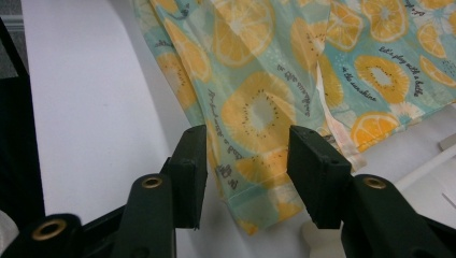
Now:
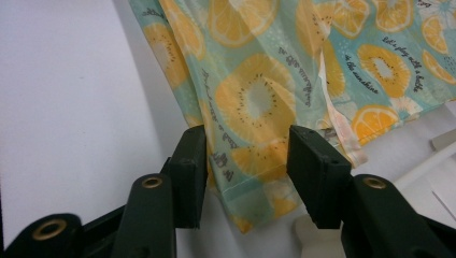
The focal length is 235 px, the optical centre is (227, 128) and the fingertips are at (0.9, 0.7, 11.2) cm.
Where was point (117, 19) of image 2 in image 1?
[133, 52]
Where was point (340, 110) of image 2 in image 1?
[339, 119]
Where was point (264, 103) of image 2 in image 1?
[266, 116]
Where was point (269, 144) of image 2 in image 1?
[273, 153]
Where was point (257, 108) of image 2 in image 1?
[261, 120]
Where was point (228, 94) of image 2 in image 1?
[233, 109]
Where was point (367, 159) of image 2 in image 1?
[366, 163]
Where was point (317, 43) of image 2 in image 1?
[312, 59]
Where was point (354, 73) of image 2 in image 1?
[352, 83]
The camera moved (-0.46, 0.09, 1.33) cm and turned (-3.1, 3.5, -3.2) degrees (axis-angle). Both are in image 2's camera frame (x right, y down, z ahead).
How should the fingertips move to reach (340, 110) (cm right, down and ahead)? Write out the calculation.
Match in image 1: (339, 119)
Lens distortion: small
Without the rotation = (339, 119) rotated by (3.1, -3.5, 3.2) degrees = (323, 112)
Disparity in x = 323 − 340 = -17 px
Pixels from centre = 323 − 227 = 96 px
Depth = (focal length × move right − pixels from centre × move ahead) / disparity = (235 × (-0.46) − 96 × 1.33) / (-17) = (-108.1 − 127.68) / (-17) = -235.78 / (-17) = 13.9 cm
Right of the camera = (x − centre x) × depth / focal length = (340 − 227) × 13.9 / 235 = 6.7 cm
Down from the camera = (y − centre y) × depth / focal length = (110 − 128) × 13.9 / 235 = -1.1 cm
Offset = (right, down, depth) − fingertips = (6.7, -1.1, 13.9) − (0.9, 0.7, 11.2) = (5.8, -1.8, 2.7) cm
Between the fingers? no
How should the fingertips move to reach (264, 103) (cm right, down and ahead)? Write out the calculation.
Match in image 1: (266, 116)
Lens distortion: small, but the parallax is too slight for a reliable depth
Estimated depth ≈ 11.9 cm
Right of the camera = (x − centre x) × depth / focal length = (264 − 227) × 11.9 / 235 = 1.9 cm
Down from the camera = (y − centre y) × depth / focal length = (103 − 128) × 11.9 / 235 = -1.3 cm
Offset = (right, down, depth) − fingertips = (1.9, -1.3, 11.9) − (0.9, 0.7, 11.2) = (1.0, -2.0, 0.7) cm
Between the fingers? maybe
